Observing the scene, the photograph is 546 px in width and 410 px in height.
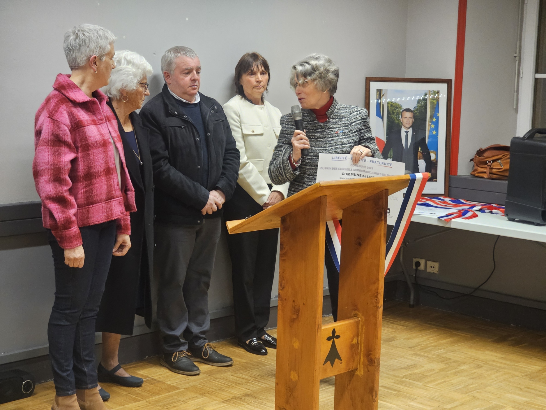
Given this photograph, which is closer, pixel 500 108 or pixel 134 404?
pixel 134 404

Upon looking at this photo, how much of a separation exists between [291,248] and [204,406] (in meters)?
1.13

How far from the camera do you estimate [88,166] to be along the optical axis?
2.19m

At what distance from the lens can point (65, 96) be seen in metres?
2.18

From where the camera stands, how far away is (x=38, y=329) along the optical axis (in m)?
2.76

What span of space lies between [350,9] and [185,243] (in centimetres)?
209

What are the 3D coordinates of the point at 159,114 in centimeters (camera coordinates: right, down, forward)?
(-57, -45, 290)

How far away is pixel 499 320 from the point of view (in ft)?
12.8

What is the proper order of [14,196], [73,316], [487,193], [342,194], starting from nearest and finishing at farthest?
[342,194] → [73,316] → [14,196] → [487,193]

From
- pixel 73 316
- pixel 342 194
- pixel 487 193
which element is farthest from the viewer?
pixel 487 193

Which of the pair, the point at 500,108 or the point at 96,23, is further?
the point at 500,108

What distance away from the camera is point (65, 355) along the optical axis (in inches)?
88.2

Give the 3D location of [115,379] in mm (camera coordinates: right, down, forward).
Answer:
(-765, 843, 2803)

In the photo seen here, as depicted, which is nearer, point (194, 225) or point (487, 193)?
point (194, 225)

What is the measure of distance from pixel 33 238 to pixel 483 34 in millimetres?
3247

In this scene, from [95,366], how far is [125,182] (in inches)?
38.1

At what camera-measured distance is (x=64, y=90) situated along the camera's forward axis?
2.17 m

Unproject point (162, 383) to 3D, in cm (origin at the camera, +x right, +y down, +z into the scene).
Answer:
(-54, 87, 282)

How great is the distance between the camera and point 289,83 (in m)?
3.76

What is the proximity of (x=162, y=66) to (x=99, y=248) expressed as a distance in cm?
112

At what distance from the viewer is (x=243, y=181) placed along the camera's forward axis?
3.23 m

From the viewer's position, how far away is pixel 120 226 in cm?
245

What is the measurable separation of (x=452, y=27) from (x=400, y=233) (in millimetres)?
2511
